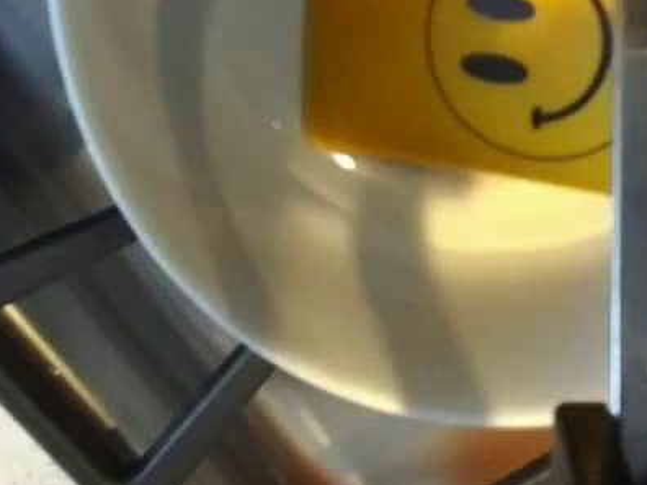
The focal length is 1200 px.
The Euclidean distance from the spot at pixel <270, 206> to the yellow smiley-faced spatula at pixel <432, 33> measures 50 mm.
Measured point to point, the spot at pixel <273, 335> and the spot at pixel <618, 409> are 94 mm apart.
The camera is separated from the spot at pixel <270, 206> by 259 mm.
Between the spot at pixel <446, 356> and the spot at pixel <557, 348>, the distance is 25 mm.
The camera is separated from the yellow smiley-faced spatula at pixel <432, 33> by 247 mm.
